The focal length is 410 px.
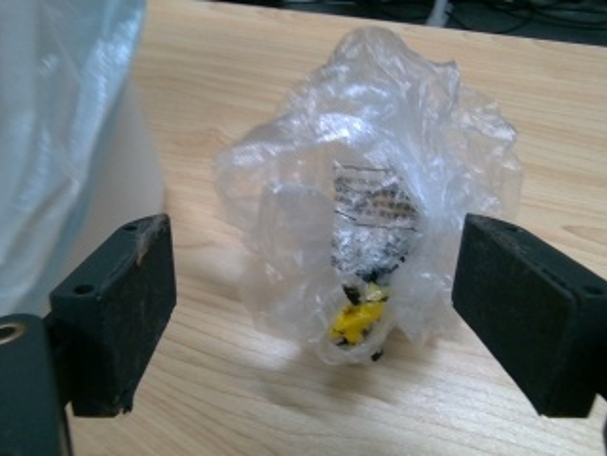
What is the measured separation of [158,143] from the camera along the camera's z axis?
0.245 meters

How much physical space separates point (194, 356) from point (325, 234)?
76mm

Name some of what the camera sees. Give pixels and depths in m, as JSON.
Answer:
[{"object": "desk", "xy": [602, 124], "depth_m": 0.243}]

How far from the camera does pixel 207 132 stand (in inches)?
9.85

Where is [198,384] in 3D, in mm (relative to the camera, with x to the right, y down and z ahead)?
(-41, 60, 157)

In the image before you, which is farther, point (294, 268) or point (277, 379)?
point (277, 379)

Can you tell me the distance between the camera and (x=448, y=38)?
305 millimetres

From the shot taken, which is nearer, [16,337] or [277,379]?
[16,337]

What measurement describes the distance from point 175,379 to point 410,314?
9.3 centimetres

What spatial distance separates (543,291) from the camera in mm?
75

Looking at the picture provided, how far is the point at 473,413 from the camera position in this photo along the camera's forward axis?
0.492 feet

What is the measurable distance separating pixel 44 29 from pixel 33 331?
0.066m

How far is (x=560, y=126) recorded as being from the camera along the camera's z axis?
24.3 cm

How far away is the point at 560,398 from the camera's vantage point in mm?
74

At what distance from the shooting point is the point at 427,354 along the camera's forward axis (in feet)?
0.535

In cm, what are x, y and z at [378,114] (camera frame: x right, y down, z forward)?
(2.5, -3.8, 13.9)

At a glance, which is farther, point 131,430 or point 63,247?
point 131,430

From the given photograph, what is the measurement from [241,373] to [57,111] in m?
0.112
